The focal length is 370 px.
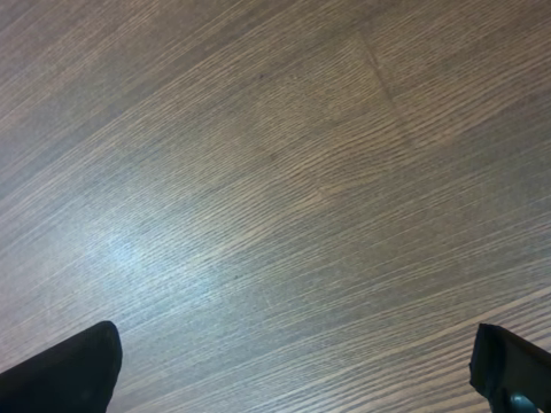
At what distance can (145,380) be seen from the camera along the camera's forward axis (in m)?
0.335

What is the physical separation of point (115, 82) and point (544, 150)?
0.339 metres

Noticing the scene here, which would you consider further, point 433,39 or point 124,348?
point 124,348

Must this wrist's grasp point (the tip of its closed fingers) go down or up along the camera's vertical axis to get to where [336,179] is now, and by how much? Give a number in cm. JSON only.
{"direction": "up", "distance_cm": 5.5}

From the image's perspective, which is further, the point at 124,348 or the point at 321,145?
the point at 124,348

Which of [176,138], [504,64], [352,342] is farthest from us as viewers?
[176,138]

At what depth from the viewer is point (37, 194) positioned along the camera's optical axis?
36.1 cm

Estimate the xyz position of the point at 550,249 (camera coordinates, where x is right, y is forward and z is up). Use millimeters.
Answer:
(185, 237, -29)

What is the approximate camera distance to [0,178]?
1.224 feet

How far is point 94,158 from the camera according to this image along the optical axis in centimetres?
34.0

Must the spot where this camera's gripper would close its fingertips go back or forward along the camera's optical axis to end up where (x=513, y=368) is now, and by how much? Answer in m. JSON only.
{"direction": "back", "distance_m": 0.019}

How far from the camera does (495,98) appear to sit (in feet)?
0.796

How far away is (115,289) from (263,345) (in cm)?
14.3

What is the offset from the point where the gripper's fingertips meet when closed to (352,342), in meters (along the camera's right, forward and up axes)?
(0.053, 0.185, -0.069)

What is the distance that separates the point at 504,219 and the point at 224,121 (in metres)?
0.220

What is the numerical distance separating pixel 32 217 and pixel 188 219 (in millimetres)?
163

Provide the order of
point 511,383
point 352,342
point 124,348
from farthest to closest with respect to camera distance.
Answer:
point 124,348 > point 352,342 > point 511,383

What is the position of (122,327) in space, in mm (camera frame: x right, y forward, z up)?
(-136, 340, -108)

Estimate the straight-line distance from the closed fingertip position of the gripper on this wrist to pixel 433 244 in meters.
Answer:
0.196

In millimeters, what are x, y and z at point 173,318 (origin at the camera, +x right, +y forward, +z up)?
(-86, 324, -96)

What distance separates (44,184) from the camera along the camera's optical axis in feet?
1.174

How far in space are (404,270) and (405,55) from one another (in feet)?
0.507

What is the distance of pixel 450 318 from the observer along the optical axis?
25.8cm

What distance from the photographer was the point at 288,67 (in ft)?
0.933

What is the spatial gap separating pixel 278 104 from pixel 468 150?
143 mm

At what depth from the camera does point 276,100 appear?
0.289 metres

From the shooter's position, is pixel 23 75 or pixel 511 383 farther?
pixel 23 75
